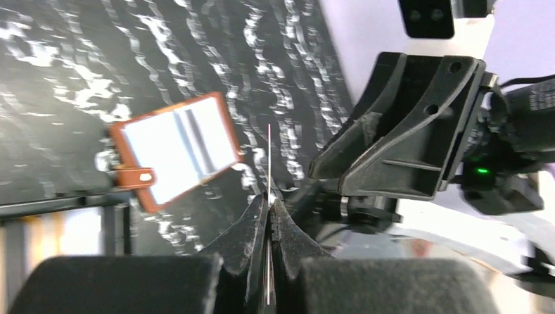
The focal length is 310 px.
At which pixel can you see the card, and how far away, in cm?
[269,161], 48.5 cm

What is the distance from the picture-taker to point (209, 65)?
0.42 meters

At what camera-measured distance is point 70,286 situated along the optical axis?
1.21 inches

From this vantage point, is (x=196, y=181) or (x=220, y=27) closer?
(x=196, y=181)

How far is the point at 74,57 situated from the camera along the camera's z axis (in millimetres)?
297

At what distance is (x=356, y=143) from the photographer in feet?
0.75

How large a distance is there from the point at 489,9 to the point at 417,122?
100mm

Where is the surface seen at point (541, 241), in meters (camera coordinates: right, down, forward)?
(0.335, 0.107, 0.384)

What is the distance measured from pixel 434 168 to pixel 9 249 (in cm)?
32.0

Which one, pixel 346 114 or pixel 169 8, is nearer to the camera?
pixel 169 8

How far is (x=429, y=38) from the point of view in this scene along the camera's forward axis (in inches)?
9.52

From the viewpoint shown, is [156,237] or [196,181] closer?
[156,237]

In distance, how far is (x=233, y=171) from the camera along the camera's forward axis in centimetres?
43.7

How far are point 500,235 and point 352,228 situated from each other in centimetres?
21.6

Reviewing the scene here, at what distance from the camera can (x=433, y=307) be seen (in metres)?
0.03

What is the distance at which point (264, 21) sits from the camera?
1.671ft

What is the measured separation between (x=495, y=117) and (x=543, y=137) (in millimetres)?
36

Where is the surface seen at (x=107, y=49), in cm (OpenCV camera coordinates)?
(-18.2, -11.4, 32.1)
